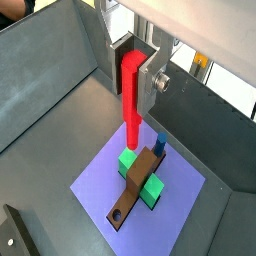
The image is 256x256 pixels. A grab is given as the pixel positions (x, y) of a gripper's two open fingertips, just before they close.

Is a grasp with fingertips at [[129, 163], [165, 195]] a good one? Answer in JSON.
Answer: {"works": true}

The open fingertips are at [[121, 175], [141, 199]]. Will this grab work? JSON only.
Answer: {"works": true}

